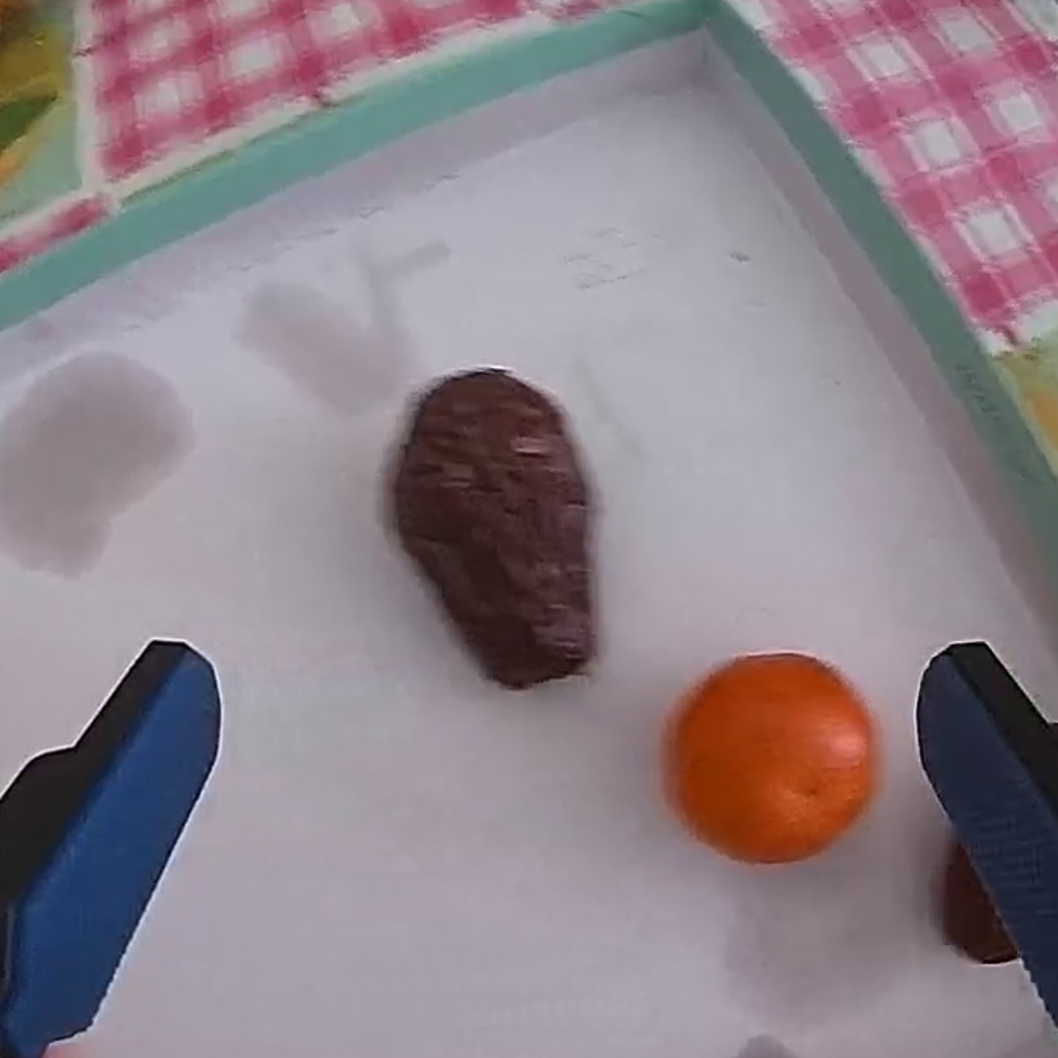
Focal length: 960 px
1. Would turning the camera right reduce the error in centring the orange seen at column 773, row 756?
yes
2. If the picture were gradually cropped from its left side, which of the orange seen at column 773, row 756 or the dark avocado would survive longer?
the orange
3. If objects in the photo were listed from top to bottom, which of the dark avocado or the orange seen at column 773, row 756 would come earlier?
the dark avocado
